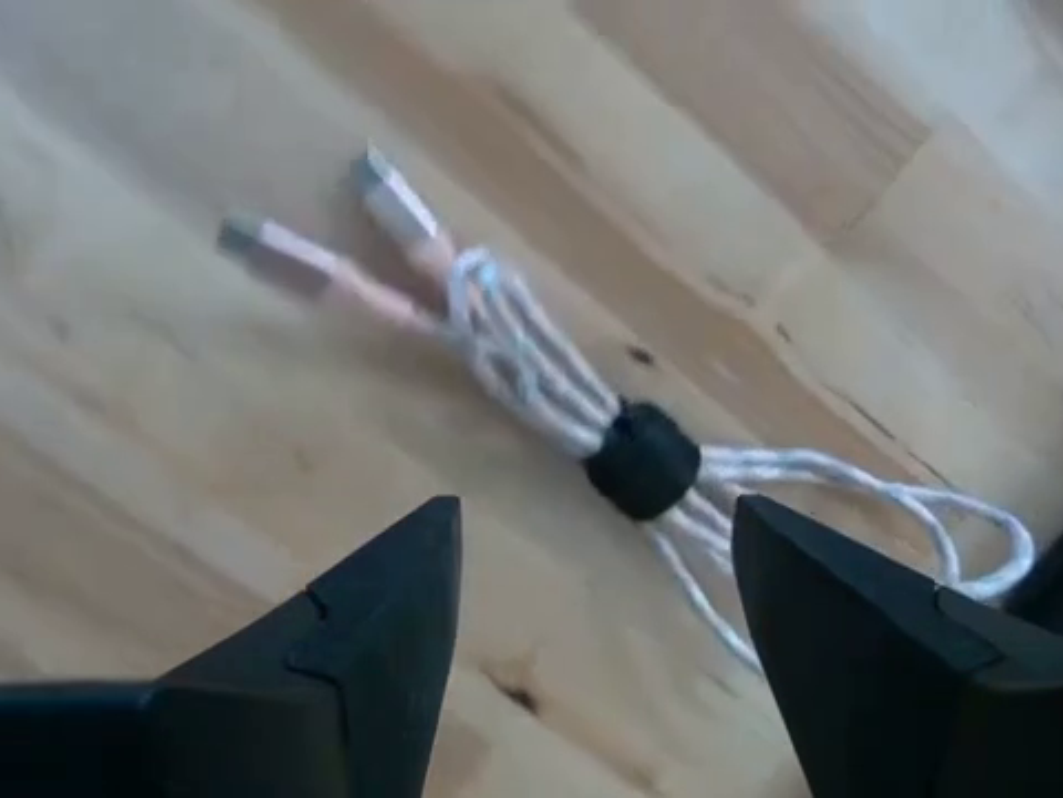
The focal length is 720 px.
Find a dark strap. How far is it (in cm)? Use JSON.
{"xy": [643, 468], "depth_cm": 15.4}
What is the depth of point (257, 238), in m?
0.155
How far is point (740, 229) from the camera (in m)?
0.169
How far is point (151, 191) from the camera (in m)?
0.150
